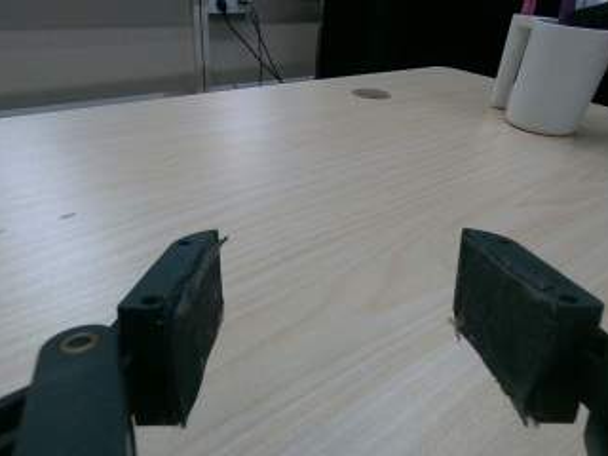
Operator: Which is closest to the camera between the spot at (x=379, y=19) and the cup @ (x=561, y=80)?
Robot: The cup @ (x=561, y=80).
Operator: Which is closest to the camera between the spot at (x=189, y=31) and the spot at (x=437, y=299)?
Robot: The spot at (x=437, y=299).
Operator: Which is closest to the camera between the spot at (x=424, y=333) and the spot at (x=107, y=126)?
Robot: The spot at (x=424, y=333).
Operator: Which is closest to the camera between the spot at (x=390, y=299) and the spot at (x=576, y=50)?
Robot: The spot at (x=390, y=299).
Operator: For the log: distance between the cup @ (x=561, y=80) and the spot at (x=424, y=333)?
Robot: 323 millimetres.
